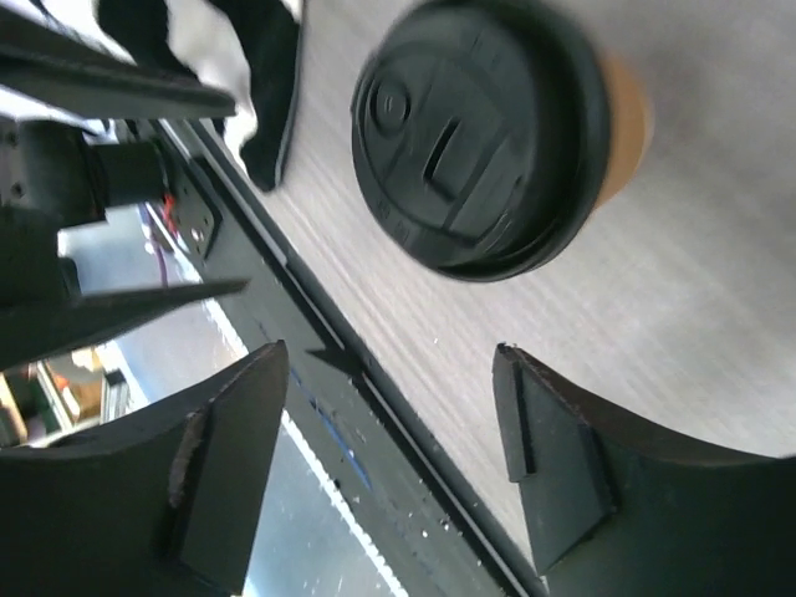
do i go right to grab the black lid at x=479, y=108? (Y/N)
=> Y
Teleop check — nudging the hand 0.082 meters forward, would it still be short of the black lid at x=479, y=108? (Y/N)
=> N
